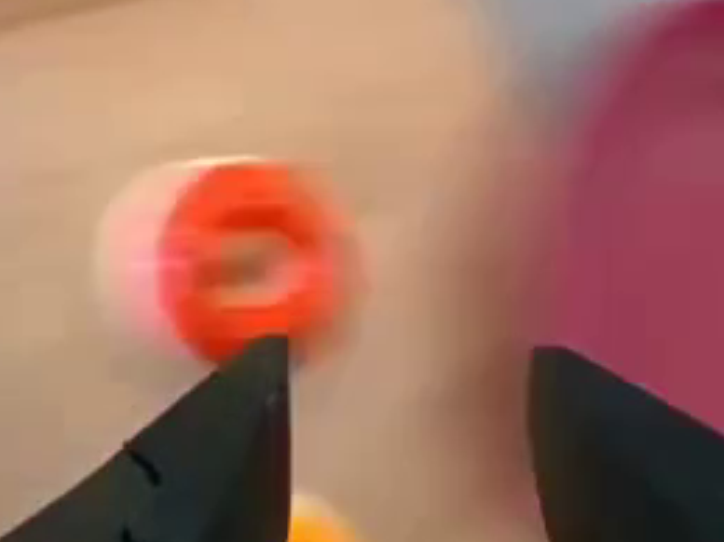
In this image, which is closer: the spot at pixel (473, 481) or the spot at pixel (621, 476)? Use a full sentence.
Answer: Between the spot at pixel (621, 476) and the spot at pixel (473, 481), the nearer to the camera turns out to be the spot at pixel (621, 476).
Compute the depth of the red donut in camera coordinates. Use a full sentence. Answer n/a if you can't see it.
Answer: Along the camera's viewing axis, the red donut is 202 millimetres out.
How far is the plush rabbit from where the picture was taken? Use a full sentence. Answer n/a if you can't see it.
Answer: n/a
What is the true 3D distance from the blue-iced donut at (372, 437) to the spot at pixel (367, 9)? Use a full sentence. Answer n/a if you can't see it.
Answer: n/a
